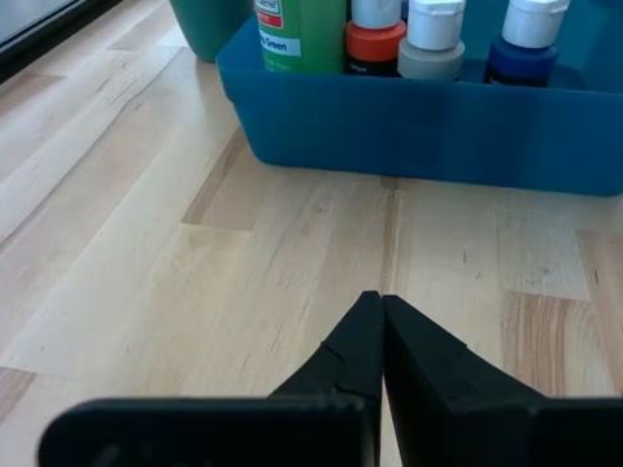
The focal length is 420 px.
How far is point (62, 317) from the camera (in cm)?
20.2
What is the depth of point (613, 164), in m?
0.226
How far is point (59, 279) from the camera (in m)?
0.217
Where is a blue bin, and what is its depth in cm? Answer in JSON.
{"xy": [570, 136], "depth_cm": 21.6}
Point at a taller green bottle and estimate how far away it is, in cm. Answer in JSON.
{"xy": [207, 34], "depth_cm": 36.1}
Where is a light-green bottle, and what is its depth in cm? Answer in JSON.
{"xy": [300, 23], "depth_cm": 20.9}
